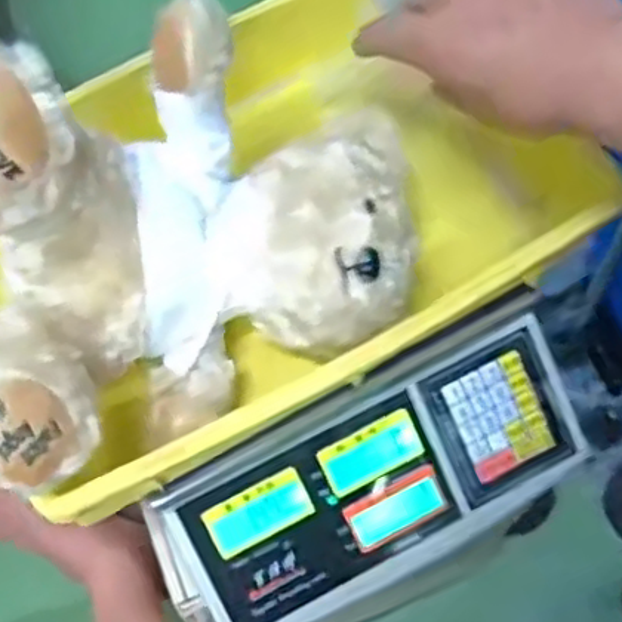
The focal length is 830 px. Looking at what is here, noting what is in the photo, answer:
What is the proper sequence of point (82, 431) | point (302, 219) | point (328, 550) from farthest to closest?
point (328, 550) > point (302, 219) > point (82, 431)

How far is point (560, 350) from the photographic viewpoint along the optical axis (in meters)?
1.026

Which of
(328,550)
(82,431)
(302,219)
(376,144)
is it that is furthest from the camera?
(328,550)

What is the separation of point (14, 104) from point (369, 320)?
19.7cm

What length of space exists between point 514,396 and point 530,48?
0.216 m

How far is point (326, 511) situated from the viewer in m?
0.495

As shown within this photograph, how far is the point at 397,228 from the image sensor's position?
420 mm

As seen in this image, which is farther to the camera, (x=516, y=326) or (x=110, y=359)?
(x=516, y=326)

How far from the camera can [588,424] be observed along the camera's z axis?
986 millimetres

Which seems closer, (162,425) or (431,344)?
(162,425)

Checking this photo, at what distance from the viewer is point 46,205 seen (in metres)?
0.340

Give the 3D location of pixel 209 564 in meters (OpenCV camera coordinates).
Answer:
(-0.059, 0.149, 0.473)

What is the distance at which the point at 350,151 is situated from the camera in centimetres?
43.1

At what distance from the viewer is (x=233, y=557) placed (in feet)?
1.565

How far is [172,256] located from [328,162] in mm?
100

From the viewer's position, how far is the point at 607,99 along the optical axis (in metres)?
0.372

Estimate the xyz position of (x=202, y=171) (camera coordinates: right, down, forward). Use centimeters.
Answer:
(-5.5, -7.0, 42.4)

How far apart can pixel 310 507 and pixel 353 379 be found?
81 millimetres

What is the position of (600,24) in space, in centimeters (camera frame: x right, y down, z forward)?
(12.7, -12.6, 39.3)

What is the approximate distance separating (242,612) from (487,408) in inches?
7.75

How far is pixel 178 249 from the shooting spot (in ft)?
1.491

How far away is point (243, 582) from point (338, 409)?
0.384ft

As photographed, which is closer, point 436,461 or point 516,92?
point 516,92
